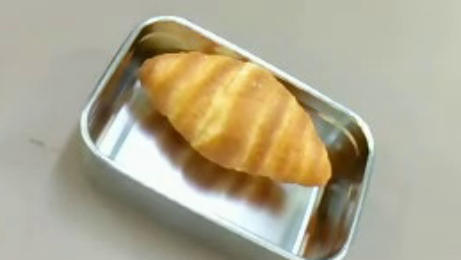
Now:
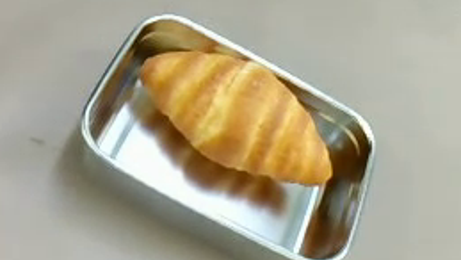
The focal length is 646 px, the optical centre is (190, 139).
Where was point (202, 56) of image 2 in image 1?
[201, 56]
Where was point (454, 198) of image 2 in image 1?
[453, 199]
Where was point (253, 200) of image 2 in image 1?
[252, 201]
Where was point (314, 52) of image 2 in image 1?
[313, 53]
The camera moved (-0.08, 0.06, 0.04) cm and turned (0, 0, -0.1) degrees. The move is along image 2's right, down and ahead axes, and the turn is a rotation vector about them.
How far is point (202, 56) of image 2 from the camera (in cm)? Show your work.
Same point in image 1: (201, 56)
Lens distortion: small
With the camera's turn undone = (201, 56) rotated by (0, 0, 0.1) degrees = (201, 56)
Disparity in x = 201 − 202 = -1 px, too small to triangulate
Estimated depth ≈ 43.7 cm
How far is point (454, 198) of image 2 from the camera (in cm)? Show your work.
Same point in image 1: (453, 199)
Lens distortion: too large to triangulate
Estimated depth ≈ 51.4 cm
